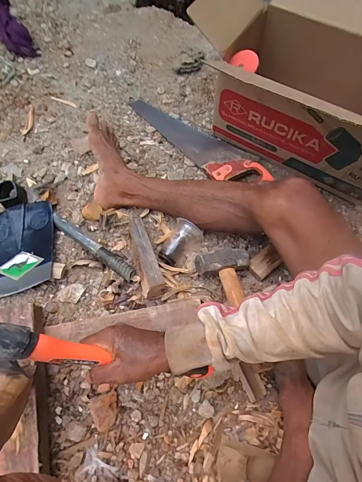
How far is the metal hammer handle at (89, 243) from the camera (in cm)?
64.2
